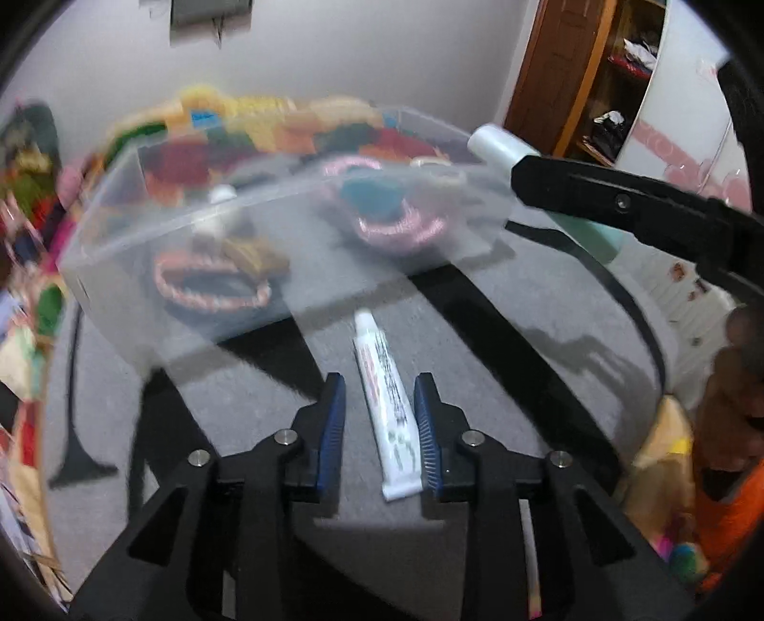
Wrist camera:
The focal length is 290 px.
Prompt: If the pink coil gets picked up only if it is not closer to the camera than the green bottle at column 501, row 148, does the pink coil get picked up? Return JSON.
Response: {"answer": "yes"}

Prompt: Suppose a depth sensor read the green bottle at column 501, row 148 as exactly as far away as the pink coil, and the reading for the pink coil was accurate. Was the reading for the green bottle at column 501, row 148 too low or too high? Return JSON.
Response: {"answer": "too high"}

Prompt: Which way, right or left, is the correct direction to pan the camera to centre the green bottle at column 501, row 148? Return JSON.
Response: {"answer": "right"}

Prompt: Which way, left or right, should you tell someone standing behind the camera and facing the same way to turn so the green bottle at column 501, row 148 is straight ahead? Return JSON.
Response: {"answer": "right"}

